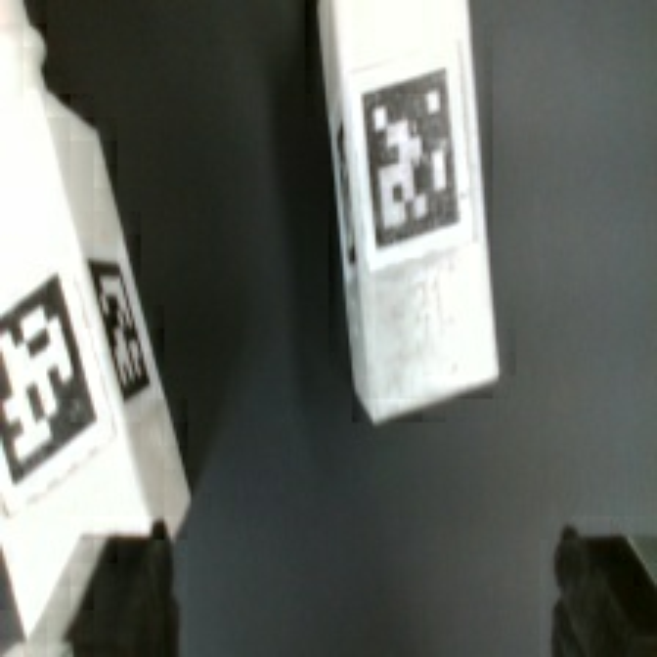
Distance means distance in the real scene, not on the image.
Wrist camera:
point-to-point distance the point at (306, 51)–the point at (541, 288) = 3.2 inches.
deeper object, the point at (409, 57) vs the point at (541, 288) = The point at (541, 288).
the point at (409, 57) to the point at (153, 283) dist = 3.0 inches.
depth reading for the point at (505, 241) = 5.5 inches.
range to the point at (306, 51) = 5.2 inches.
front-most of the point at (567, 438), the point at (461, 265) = The point at (461, 265).
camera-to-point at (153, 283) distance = 5.1 inches.
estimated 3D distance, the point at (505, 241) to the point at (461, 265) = 1.6 inches.
